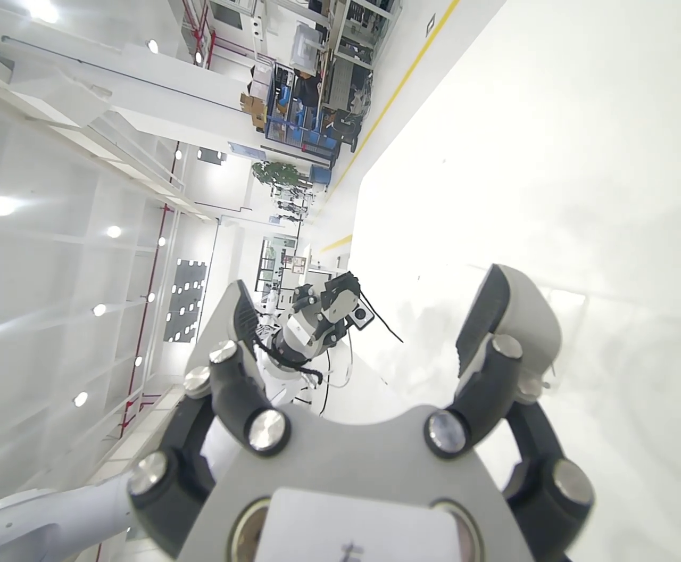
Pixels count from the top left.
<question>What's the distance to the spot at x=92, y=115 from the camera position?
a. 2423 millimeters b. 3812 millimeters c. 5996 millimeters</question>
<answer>b. 3812 millimeters</answer>
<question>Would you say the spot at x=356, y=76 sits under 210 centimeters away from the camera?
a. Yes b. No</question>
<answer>b. No</answer>
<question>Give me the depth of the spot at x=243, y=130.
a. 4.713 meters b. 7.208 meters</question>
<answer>a. 4.713 meters</answer>
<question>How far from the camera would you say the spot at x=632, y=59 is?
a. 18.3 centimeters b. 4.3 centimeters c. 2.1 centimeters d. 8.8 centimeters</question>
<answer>a. 18.3 centimeters</answer>
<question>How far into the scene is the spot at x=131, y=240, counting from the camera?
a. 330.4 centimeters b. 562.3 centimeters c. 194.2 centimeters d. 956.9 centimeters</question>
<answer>b. 562.3 centimeters</answer>
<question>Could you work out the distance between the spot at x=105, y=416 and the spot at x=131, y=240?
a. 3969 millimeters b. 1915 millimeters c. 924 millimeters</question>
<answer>a. 3969 millimeters</answer>
